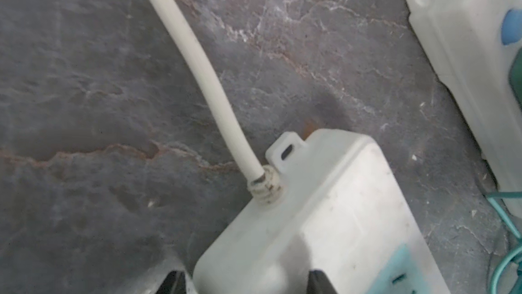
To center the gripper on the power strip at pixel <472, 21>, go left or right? right
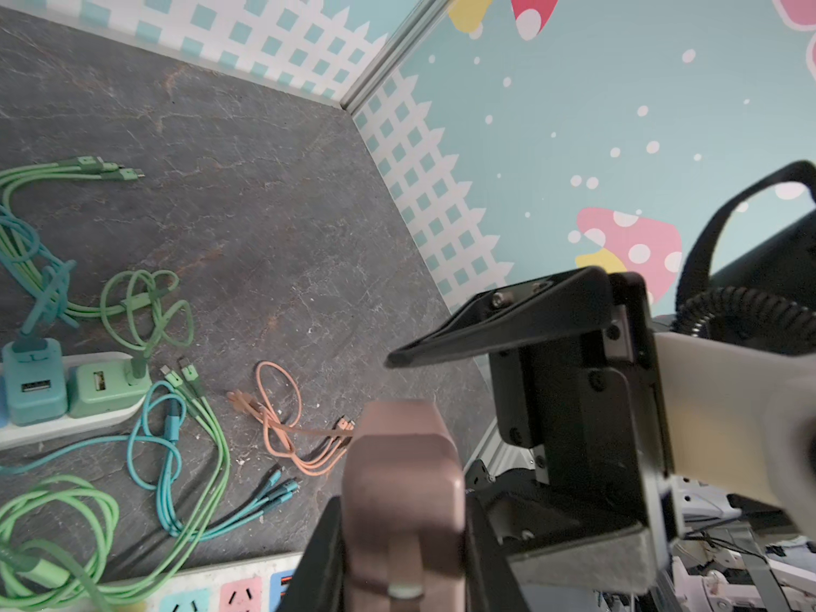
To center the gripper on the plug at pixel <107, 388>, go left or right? left
